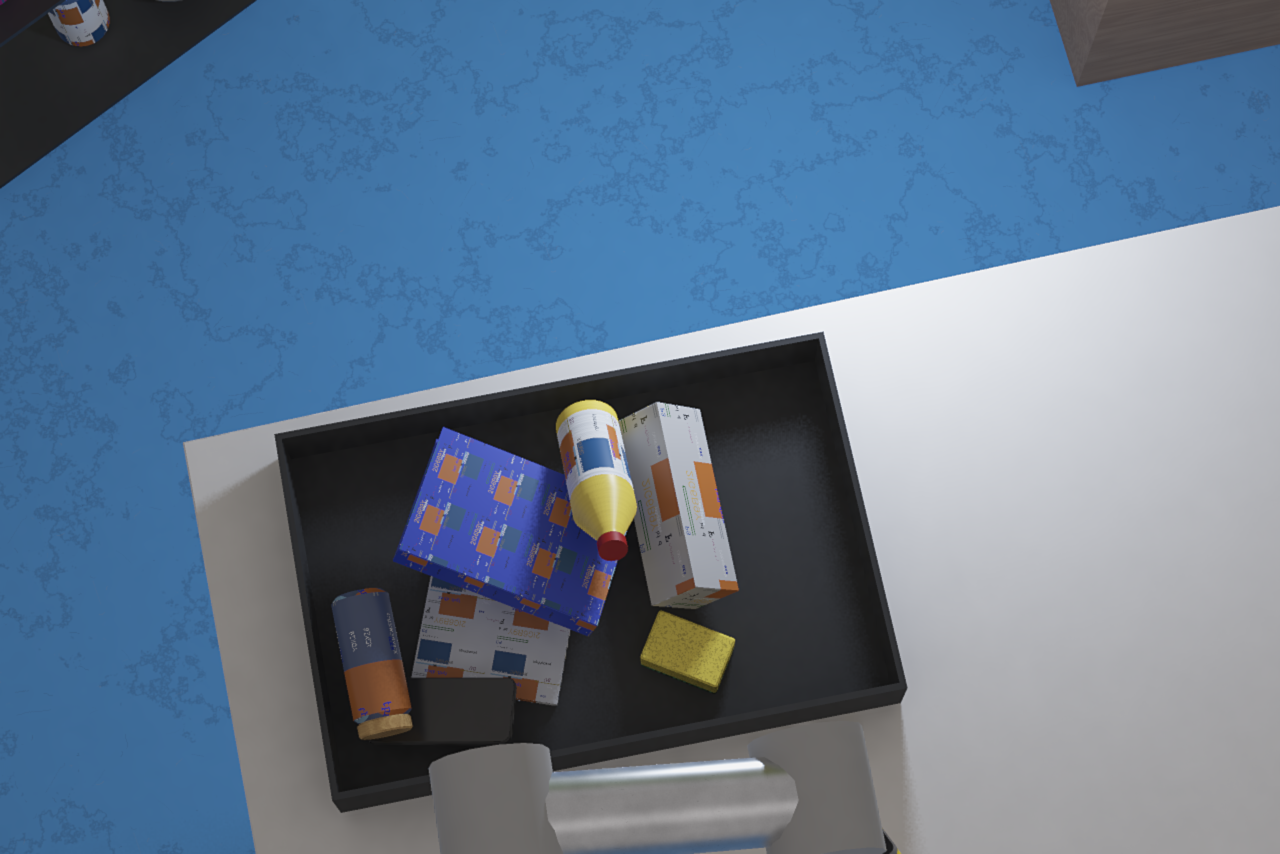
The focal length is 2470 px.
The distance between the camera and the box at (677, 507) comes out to 2.6 meters.
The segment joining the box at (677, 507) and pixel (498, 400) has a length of 0.2 meters.
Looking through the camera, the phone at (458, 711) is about 2.6 meters away.
